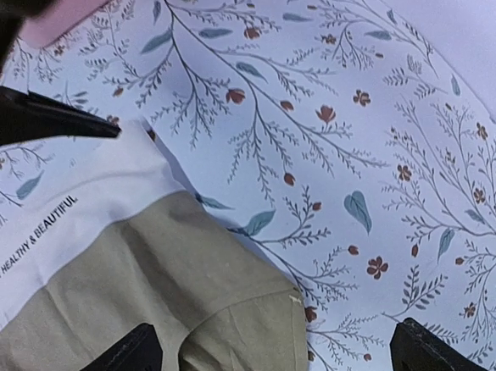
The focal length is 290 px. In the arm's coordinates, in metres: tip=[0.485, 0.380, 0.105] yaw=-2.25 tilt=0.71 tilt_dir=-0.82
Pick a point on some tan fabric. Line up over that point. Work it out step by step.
Tan fabric: pixel (164, 267)
Going straight down, the gripper lands at: (260, 307)
Error right in the picture ≈ -0.064 m
Error up in the picture ≈ 0.027 m
Picture right, in the arm's axes = (cos(yaw), sin(yaw)) = (cos(-2.25), sin(-2.25)) = (-0.628, -0.778)
Picture up, in the arm's axes = (-sin(yaw), cos(yaw)) = (0.778, -0.628)
Move = error right × picture right + error up × picture up = -0.064 × (-0.628, -0.778) + 0.027 × (0.778, -0.628) = (0.061, 0.033) m
New position = tip + move = (0.485, 0.380) + (0.061, 0.033) = (0.546, 0.413) m
Length of the move = √(0.061² + 0.033²) = 0.069 m
Lined up already (within 0.02 m)? 0.069 ≥ 0.02, so no
